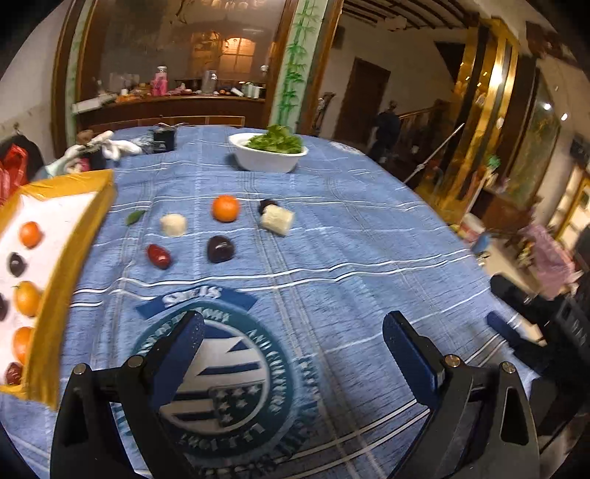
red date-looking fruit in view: yes
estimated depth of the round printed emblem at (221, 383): 12.6 cm
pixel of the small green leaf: (135, 217)
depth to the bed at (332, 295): bed not found
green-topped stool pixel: not in this picture
